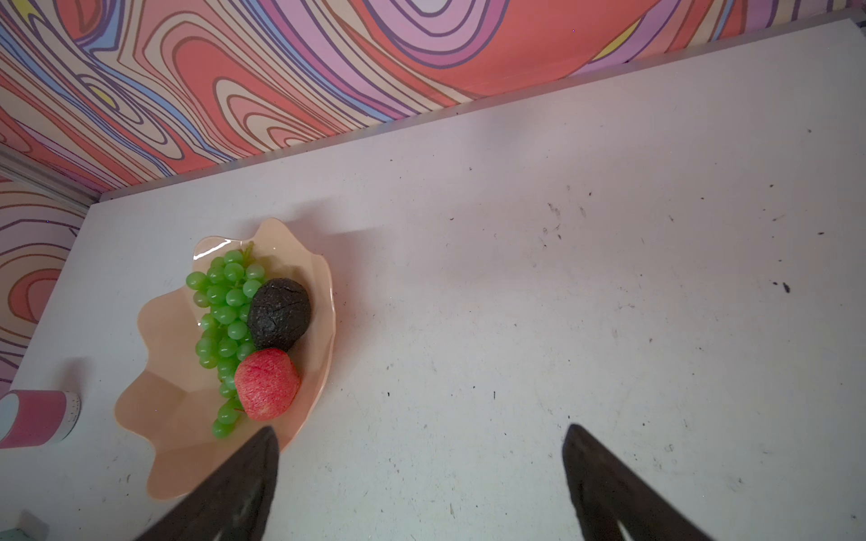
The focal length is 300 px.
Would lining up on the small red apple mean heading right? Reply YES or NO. NO
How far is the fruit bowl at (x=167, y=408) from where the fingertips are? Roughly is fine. From the fingertips, the distance to the fruit bowl comes to 0.36 m.
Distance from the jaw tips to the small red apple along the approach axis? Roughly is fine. The along-axis distance from the fingertips to the small red apple works out to 0.14 m.
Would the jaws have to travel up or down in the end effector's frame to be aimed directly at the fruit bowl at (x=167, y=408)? For pointing at the fruit bowl at (x=167, y=408), the required vertical shift in the gripper frame is down.
